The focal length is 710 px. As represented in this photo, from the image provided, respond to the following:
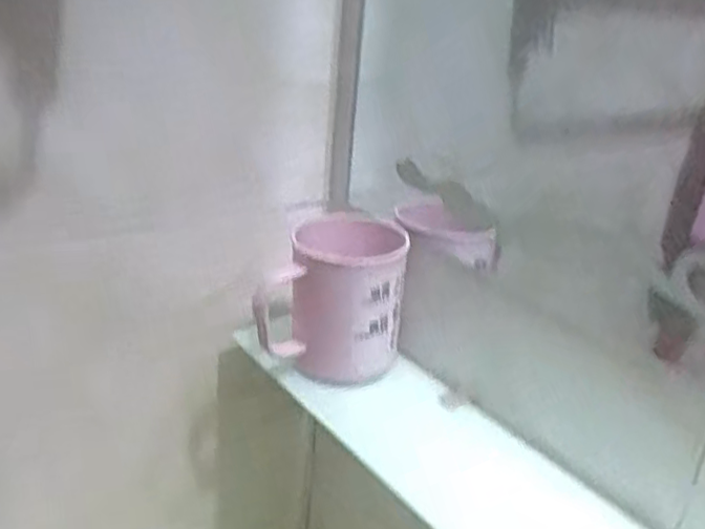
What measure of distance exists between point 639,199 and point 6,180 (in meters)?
0.814

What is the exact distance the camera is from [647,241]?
102.3 cm

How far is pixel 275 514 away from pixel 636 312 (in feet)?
2.146

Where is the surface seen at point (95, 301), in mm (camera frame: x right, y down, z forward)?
(-190, 28, 525)

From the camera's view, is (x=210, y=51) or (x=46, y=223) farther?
(x=46, y=223)

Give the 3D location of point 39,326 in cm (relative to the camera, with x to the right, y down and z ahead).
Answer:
(-22.4, 4.5, 50.6)

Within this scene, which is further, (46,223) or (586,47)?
(586,47)

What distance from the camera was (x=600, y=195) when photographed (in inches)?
37.21

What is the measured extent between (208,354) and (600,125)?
1.893 ft

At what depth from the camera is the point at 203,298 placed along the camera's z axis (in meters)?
0.564

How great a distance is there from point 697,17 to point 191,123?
736 millimetres

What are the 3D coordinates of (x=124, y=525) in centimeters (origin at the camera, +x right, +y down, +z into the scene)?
(-19.4, 22.2, 60.3)

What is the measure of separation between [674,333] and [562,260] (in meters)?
0.229

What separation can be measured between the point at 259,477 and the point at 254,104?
37.3 centimetres

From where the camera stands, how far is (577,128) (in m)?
0.863

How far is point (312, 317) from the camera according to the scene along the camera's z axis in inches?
19.81

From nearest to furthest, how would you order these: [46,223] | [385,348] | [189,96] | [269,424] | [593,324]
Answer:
[189,96]
[46,223]
[385,348]
[269,424]
[593,324]

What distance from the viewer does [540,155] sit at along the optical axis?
0.850 m

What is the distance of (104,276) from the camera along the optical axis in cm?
51.5

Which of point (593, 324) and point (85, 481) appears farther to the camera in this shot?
point (593, 324)

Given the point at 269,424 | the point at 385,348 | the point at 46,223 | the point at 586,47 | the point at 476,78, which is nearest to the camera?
the point at 46,223

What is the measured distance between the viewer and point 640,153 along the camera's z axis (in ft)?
3.099

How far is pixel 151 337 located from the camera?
55.9 cm
